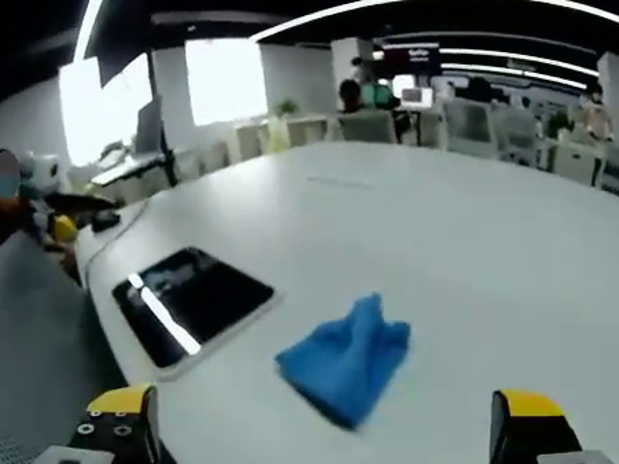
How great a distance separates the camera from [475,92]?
164.2cm

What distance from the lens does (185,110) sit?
4.177 metres

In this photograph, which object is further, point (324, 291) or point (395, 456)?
point (324, 291)

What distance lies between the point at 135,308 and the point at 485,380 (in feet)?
1.303

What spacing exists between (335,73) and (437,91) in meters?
3.414

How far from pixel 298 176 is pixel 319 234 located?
380 mm

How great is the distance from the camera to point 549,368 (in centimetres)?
17.3

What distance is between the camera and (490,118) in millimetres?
1581

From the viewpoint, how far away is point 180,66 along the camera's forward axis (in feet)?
12.823

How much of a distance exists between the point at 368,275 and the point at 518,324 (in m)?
0.186

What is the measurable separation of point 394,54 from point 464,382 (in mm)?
3390

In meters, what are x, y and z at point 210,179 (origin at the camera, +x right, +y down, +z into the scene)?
(-0.333, -0.184, 0.936)

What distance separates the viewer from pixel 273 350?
247 mm

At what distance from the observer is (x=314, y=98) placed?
5.700m

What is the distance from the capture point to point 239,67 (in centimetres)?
459.6

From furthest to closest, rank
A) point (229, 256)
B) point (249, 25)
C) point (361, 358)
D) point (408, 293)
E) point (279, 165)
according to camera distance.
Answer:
point (249, 25) > point (279, 165) > point (229, 256) > point (408, 293) > point (361, 358)

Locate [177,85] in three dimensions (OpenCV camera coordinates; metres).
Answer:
(-2.127, -2.452, 3.974)

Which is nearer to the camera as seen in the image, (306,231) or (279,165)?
(306,231)

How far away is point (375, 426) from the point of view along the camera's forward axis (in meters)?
0.168

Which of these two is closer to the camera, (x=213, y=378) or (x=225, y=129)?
(x=213, y=378)

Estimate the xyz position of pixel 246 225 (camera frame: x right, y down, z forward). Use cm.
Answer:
(-11.5, -1.2, 52.1)

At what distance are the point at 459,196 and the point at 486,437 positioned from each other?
51.7cm

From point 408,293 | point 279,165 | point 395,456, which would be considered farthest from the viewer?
point 279,165
